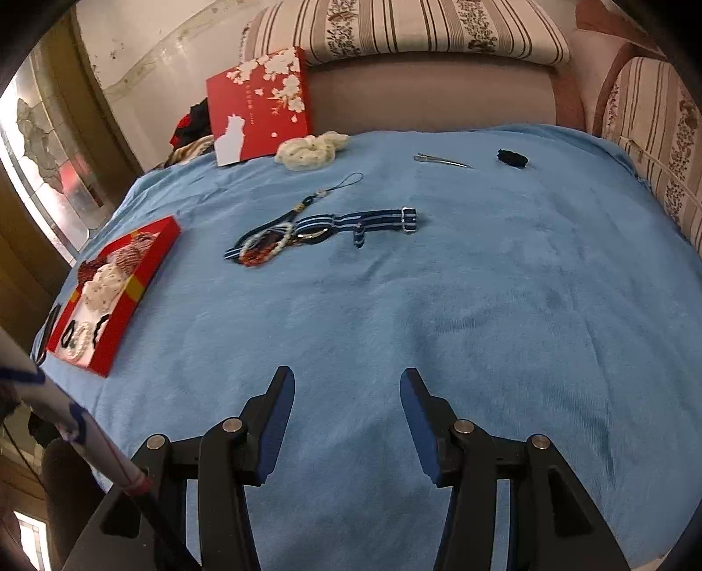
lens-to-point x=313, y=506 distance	125 mm
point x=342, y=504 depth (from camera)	124 mm
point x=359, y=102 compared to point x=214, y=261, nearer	point x=214, y=261
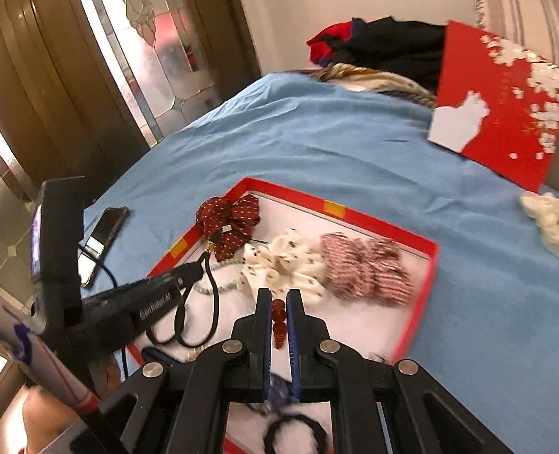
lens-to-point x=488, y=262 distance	219 mm
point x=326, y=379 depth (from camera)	65 mm
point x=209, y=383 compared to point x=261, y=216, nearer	point x=209, y=383
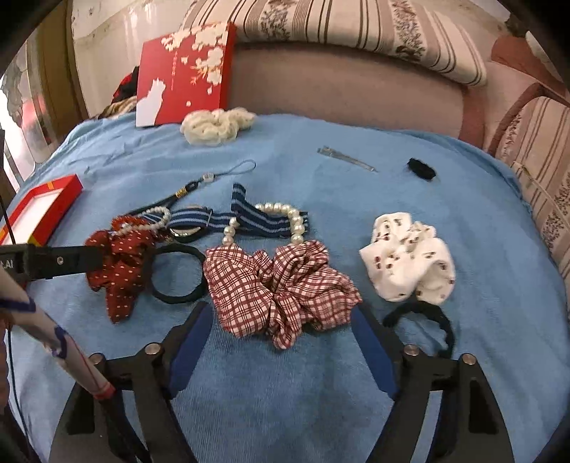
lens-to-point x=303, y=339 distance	132 mm
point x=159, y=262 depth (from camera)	168 mm
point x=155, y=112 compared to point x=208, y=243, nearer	point x=208, y=243
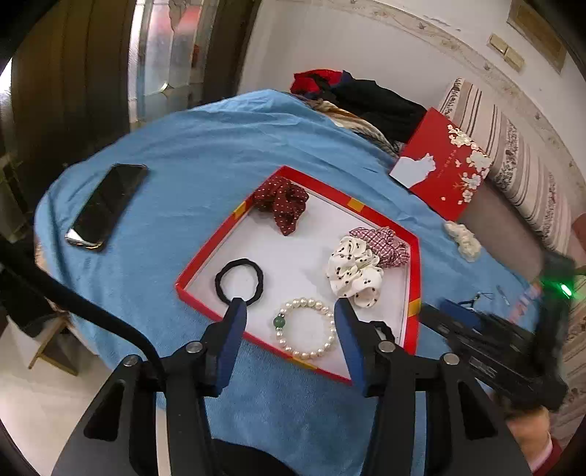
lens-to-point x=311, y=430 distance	163 mm
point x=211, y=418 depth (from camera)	150 mm
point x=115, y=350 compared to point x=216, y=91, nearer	point x=115, y=350
